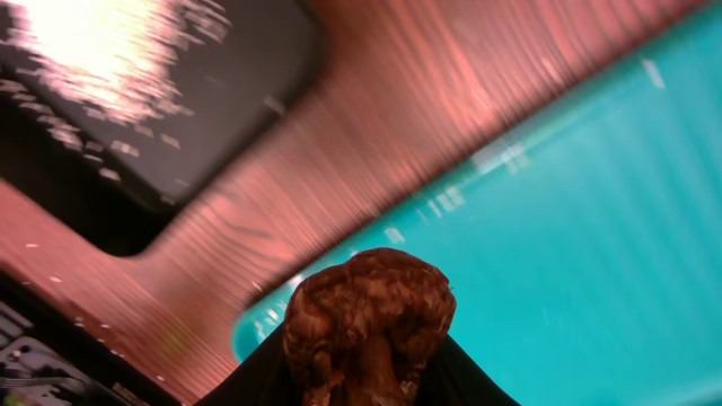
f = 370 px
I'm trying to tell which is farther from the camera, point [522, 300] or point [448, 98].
point [522, 300]
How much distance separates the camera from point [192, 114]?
around 21.5 centimeters
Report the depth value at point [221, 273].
around 27.2 centimeters
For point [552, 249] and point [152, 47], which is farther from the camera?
point [552, 249]
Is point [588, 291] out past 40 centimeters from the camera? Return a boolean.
false
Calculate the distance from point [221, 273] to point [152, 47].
around 15.6 centimeters
